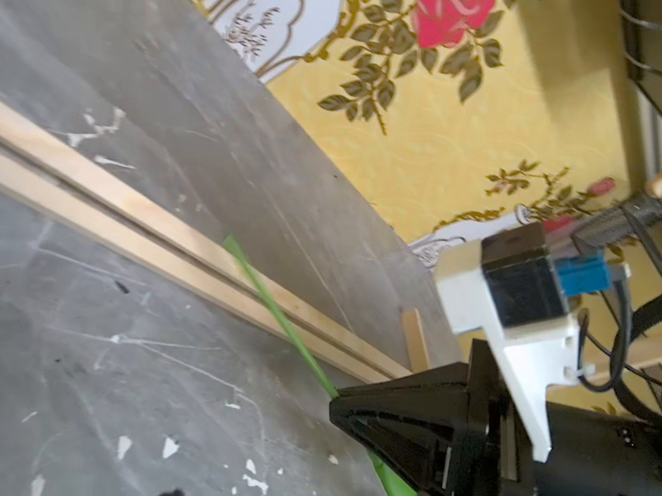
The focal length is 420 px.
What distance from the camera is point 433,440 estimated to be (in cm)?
20.6

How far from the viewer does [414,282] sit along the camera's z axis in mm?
757

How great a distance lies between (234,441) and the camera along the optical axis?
10.44 inches

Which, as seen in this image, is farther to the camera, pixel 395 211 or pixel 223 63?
pixel 395 211

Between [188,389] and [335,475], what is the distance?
0.535ft

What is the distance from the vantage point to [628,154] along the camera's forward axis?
765 mm

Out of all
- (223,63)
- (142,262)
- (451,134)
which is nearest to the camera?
(142,262)

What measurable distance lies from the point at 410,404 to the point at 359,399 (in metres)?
0.03

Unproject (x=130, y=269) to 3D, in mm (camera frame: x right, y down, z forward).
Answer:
(-124, 13, 248)

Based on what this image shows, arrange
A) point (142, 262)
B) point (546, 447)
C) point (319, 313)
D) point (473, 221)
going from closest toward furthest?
point (546, 447)
point (142, 262)
point (319, 313)
point (473, 221)

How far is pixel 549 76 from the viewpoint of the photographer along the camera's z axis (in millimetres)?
636

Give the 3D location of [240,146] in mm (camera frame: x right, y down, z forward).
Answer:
(-92, -94, 424)

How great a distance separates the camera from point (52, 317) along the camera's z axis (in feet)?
0.64

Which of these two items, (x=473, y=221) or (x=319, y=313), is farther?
(x=473, y=221)

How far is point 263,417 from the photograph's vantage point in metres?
0.30

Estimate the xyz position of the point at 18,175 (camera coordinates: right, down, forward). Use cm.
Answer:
(-16.5, -3.6, 20.9)

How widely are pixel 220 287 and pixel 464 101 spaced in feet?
1.59

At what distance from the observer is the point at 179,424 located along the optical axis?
234 mm

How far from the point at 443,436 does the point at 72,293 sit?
199 mm

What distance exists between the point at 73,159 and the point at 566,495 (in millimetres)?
296

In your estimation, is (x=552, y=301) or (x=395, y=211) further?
(x=395, y=211)

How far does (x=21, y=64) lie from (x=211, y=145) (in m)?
0.16

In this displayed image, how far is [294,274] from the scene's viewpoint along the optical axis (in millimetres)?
416
